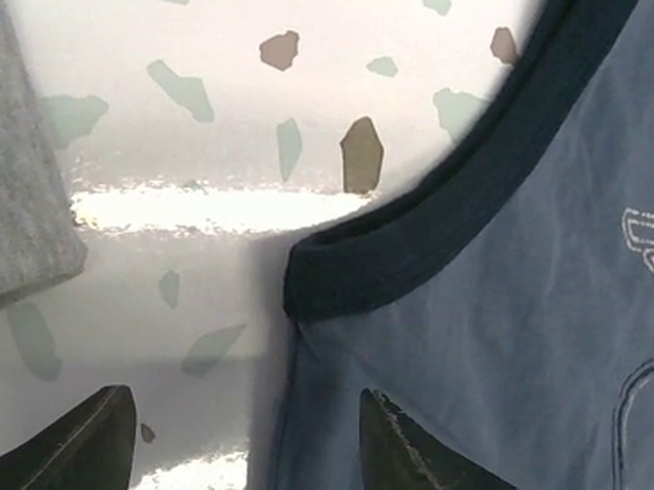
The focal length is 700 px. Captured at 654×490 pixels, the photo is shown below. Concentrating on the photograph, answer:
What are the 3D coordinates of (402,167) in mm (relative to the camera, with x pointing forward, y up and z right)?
(188, 20, 20)

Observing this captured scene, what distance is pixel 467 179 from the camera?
18.6 centimetres

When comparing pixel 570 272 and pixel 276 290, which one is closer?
pixel 276 290

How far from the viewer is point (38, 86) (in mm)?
149

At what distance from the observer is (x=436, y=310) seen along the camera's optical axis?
19.4 cm

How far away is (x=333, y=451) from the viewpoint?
18.3 centimetres

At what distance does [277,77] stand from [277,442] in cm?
9.2

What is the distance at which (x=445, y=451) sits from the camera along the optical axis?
0.10 metres

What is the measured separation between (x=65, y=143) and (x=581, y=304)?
15.6 cm

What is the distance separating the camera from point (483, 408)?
204 millimetres

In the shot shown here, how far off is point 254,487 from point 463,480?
0.316ft

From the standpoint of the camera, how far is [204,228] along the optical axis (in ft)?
0.55

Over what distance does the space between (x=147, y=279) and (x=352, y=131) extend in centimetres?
6.4

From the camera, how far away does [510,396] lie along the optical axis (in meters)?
0.21

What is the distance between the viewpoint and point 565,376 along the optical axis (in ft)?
0.71

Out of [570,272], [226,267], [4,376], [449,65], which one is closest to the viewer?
[4,376]

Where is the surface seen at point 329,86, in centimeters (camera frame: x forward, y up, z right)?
(17.8, 4.0, 0.0)

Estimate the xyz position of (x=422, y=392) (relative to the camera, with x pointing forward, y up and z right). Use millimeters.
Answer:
(194, -41, 26)

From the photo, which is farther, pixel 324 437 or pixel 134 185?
pixel 324 437

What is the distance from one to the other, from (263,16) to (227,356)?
0.272 feet

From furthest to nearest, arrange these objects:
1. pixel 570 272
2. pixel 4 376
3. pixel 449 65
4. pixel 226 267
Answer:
pixel 570 272 > pixel 449 65 > pixel 226 267 > pixel 4 376

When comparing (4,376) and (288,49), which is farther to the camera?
(288,49)
